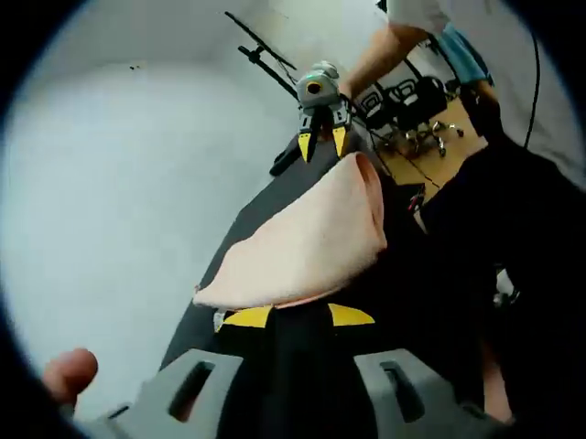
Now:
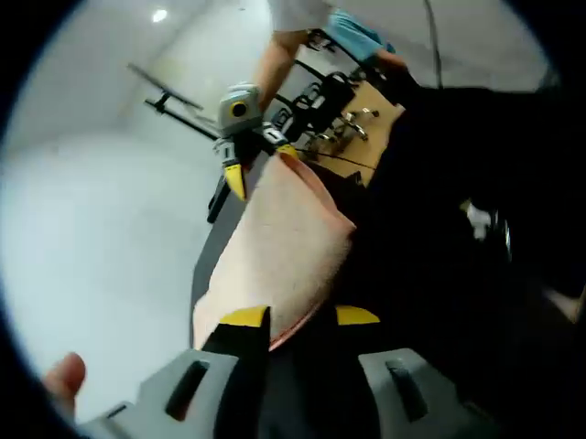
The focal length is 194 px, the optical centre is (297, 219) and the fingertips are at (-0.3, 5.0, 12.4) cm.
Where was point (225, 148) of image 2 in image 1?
[304, 118]
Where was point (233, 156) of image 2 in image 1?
[308, 126]
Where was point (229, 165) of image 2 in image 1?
[303, 133]
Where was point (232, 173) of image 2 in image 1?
[303, 140]
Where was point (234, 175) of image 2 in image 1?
[304, 141]
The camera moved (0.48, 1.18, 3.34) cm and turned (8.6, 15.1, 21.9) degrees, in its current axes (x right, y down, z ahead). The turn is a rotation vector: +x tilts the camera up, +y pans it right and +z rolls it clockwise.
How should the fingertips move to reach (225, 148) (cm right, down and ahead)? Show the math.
In image 1: (304, 118)
Lens distortion: too large to triangulate
Estimated depth ≈ 27.6 cm
Right of the camera ≈ -11.2 cm
Down from the camera ≈ -11.2 cm
Offset = (right, down, depth) - fingertips = (-11.2, -11.2, 27.6) - (-0.3, 5.0, 12.4) = (-10.9, -16.2, 15.2) cm
Between the fingers? no
